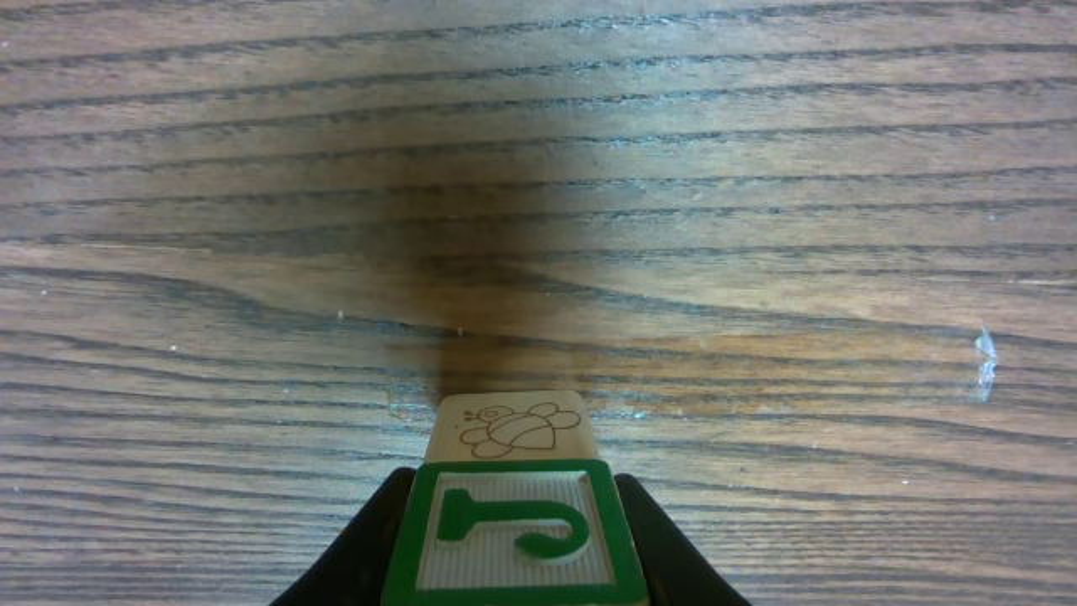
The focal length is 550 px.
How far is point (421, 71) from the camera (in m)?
0.100
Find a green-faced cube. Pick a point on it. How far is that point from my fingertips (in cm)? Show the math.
Where the fingertips would meet: pixel (532, 500), depth: about 9.5 cm
Green-faced cube: pixel (514, 537), depth: about 6.9 cm
Ahead = object depth - fingertip depth = 6.9 - 9.5 = -2.6 cm
Right of the fingertips: about -0.2 cm
Down from the fingertips: about -0.5 cm
Straight-line distance = sqrt(ahead^2 + right^2 + down^2) = sqrt((-2.6)^2 + (-0.2)^2 + (-0.5)^2) = 2.7 cm
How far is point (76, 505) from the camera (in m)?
0.117
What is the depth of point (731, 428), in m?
0.120
